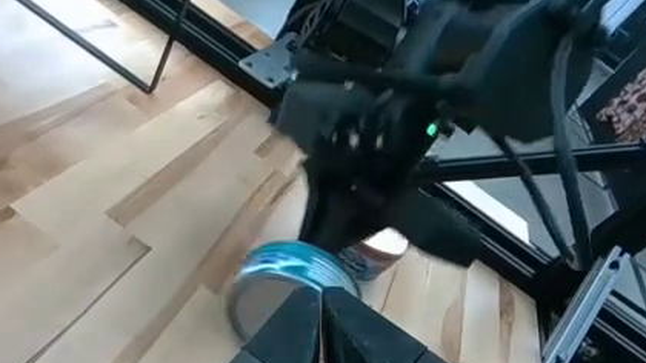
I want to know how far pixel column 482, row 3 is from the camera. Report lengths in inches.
11.5 in.

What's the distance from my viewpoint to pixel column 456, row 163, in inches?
22.2 in.

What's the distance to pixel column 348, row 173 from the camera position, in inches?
13.0 in.

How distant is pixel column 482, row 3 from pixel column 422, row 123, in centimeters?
7.3 cm.

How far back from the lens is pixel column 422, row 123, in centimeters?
31.8 cm.

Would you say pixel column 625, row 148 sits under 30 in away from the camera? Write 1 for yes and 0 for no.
1

